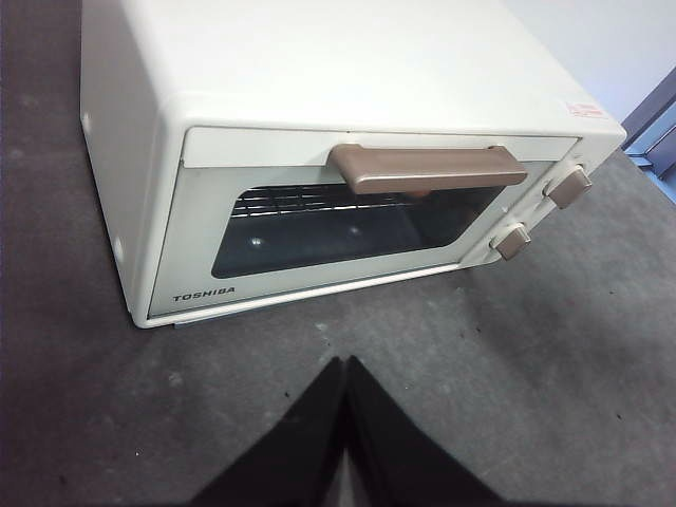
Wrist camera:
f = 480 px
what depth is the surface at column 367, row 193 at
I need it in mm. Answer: ~245 mm
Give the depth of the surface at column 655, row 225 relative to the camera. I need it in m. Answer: ~0.80 m
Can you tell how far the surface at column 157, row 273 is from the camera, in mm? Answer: ~274 mm
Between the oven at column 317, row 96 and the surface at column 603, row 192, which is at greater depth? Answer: the surface at column 603, row 192
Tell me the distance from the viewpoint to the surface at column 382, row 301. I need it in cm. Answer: ~45 cm
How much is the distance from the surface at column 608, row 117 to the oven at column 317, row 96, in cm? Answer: ~27 cm
